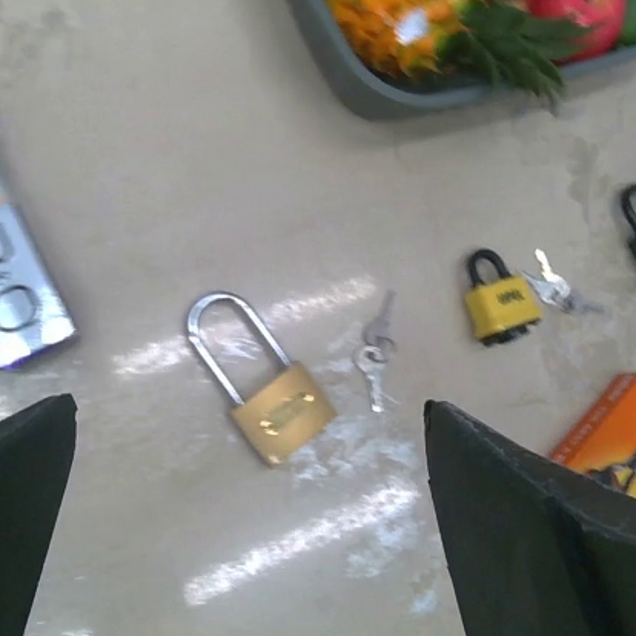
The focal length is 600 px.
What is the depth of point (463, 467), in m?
0.117
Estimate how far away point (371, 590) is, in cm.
39.4
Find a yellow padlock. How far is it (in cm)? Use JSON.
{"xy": [504, 309], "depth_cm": 42.2}
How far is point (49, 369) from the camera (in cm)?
36.3
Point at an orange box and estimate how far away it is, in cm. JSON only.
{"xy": [630, 443], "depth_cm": 44.0}
